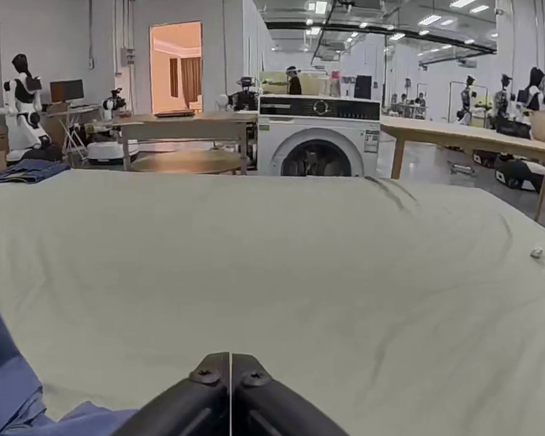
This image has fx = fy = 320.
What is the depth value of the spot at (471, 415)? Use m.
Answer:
Looks like 0.261 metres.
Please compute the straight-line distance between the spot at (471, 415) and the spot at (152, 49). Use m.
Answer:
About 7.081 metres, straight-line.
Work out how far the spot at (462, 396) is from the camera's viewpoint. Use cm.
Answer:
28.7 centimetres, roughly.
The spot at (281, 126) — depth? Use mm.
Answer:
Depth: 1477 millimetres.
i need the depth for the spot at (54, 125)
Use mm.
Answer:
I'd say 3934 millimetres.
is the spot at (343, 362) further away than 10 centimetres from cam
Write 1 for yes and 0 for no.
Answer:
1
